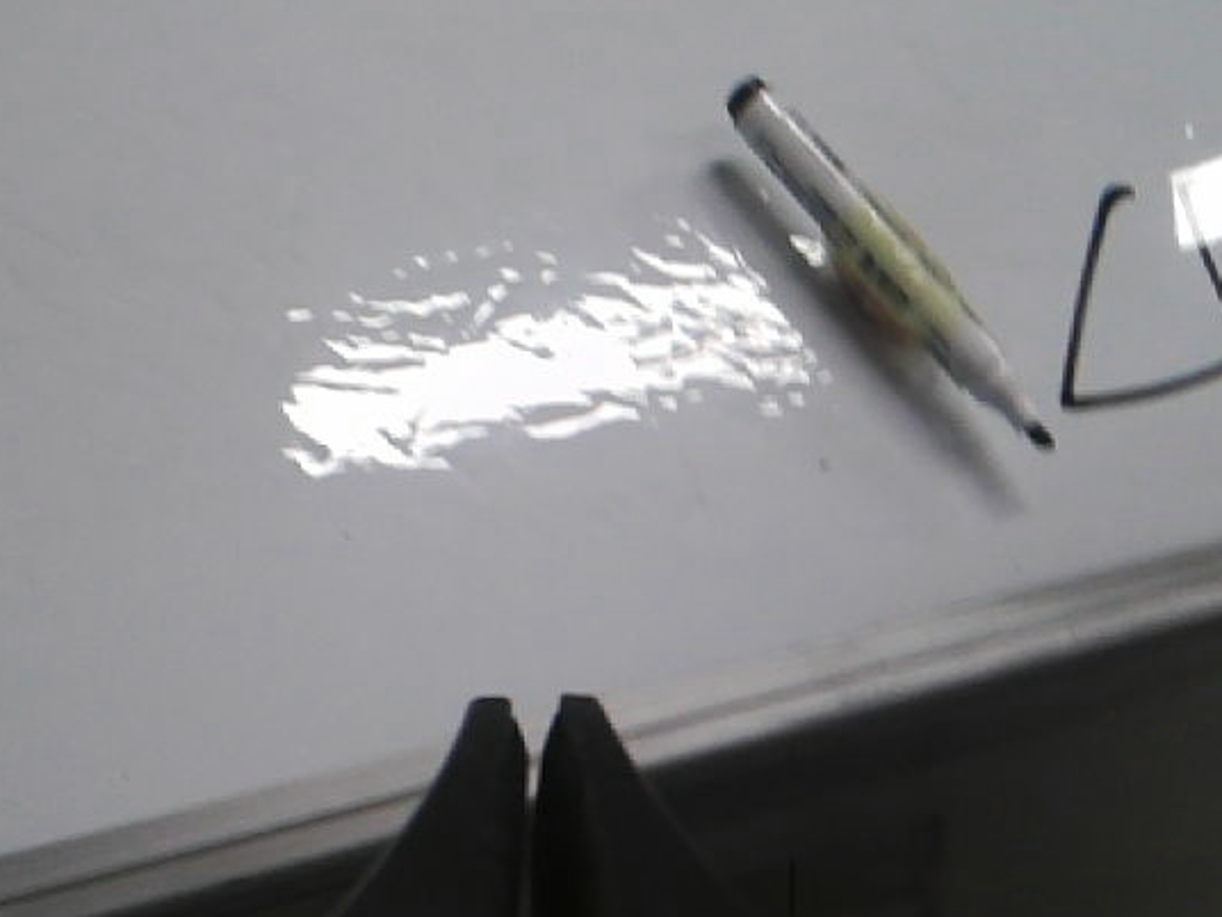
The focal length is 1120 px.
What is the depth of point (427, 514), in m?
0.287
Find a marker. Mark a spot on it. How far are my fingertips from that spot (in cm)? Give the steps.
Where the fingertips would meet: at (528, 778), depth ≈ 11.6 cm
Marker: at (888, 265), depth ≈ 30.7 cm
Ahead = object depth - fingertip depth = 30.7 - 11.6 = 19.1 cm
Right of the fingertips ≈ 9.7 cm
Down from the fingertips ≈ -8.5 cm
Total distance = √(ahead² + right² + down²) = √(19.1² + 9.7² + (-8.5)²) = 23.0 cm
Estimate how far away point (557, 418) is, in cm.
30.4
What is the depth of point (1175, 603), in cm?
30.0
